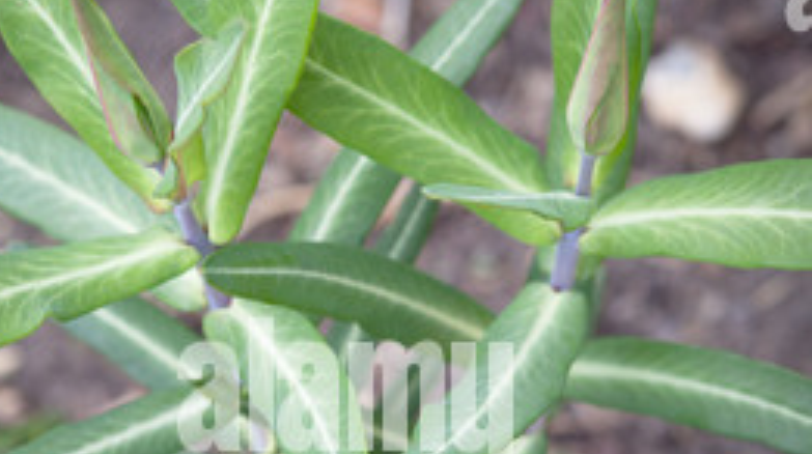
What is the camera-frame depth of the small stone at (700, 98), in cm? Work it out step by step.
Opposite edges: (693, 41), (693, 142)
True size across the line of sight ≈ 4.6 cm
Size in pixels = 142 - 41 = 101 px
Focal length ≈ 1910 px
Depth = focal length × true size / size in pixels = 1910 × 4.6 / 101 = 87.0 cm
